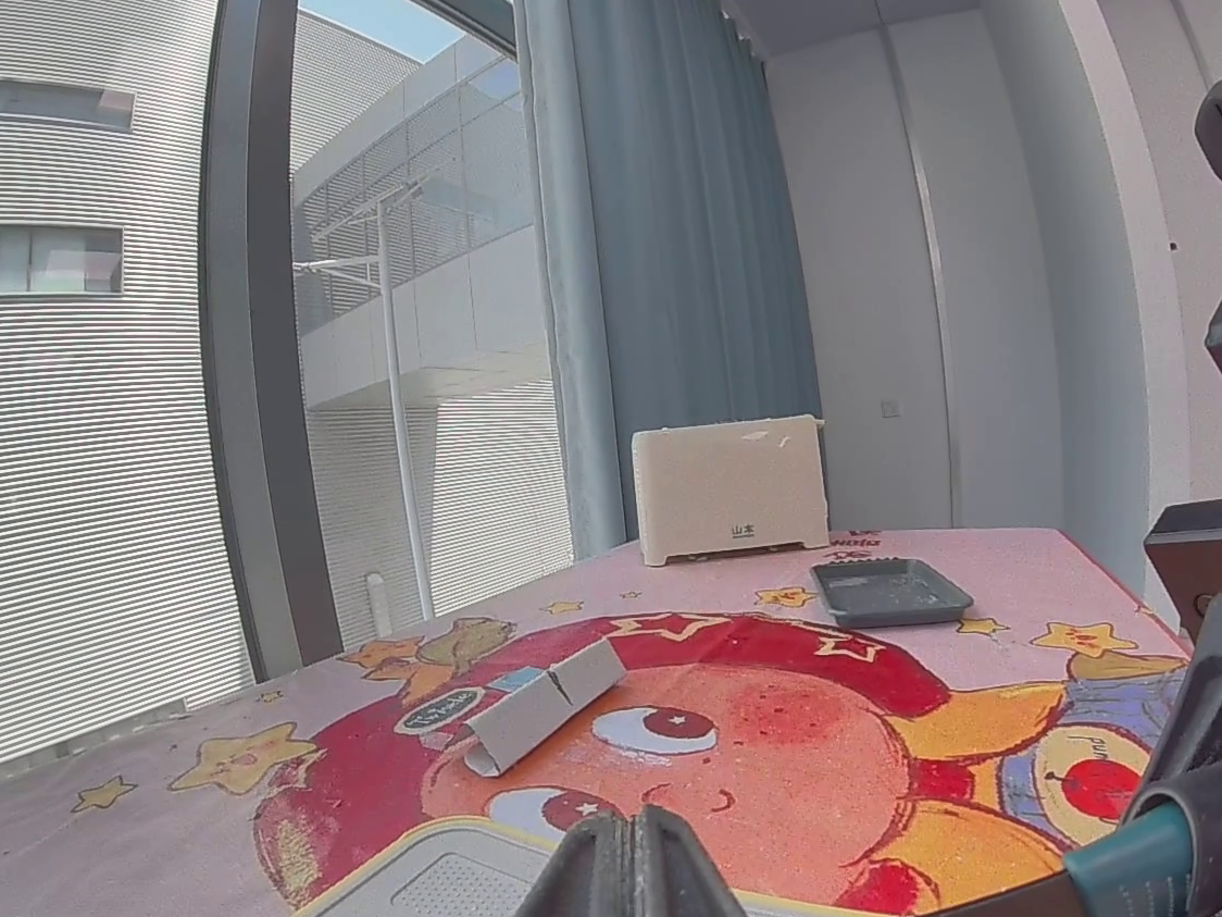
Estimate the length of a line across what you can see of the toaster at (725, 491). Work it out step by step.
True span ≈ 23.3 cm
Edges: (636, 500), (824, 482)
Span in the image = √((824 - 636)² + (500 - 482)²) = 189 px
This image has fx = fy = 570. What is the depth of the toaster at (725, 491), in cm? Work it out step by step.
Distance = focal length · true span / span in the image = 570 · 23.3 / 189 = 70.3 cm
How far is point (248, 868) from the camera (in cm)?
18.0
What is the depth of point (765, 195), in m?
2.38
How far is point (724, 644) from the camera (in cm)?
38.9
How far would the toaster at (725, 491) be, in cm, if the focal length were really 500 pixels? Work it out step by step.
Distance = focal length · true span / span in the image = 500 · 23.3 / 189 = 61.6 cm
